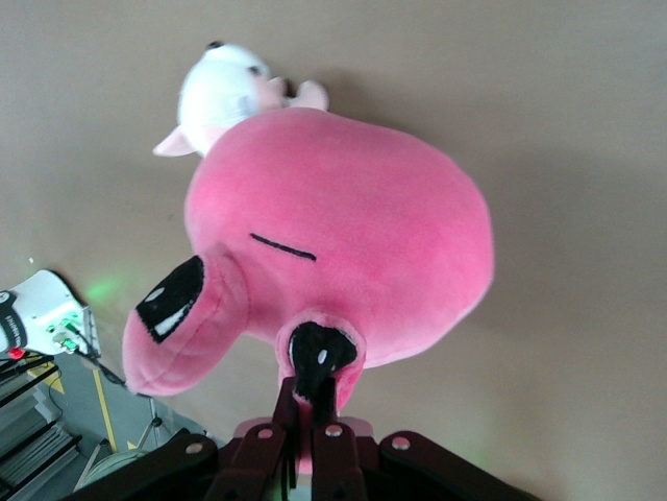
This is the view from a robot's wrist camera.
Where in the image can you see any toy?
=> <344, 235>
How much depth separates the point at <349, 442> from the point at <383, 53>? Report lengths in mm.
=> 332 mm
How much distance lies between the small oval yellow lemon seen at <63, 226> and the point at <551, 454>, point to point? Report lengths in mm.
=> I can't see the small oval yellow lemon here.
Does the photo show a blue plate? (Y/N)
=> N
